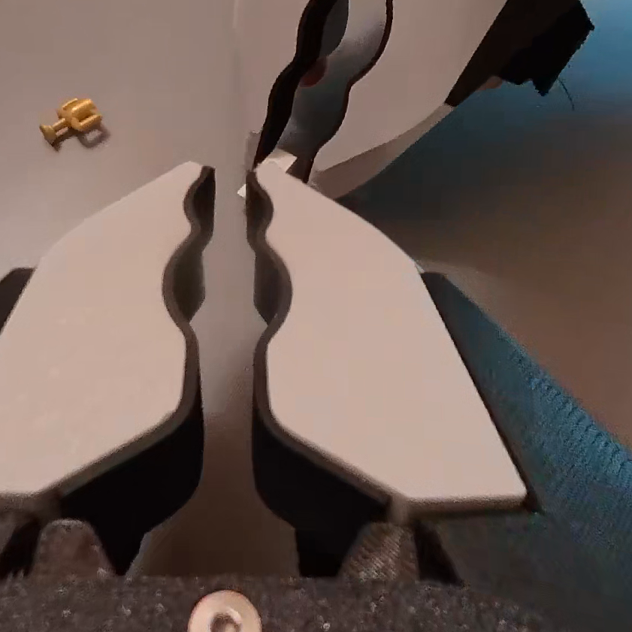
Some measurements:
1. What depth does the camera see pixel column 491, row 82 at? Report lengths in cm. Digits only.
19.3
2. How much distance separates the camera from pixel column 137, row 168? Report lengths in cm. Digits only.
19.3
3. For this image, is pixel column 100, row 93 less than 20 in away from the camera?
yes
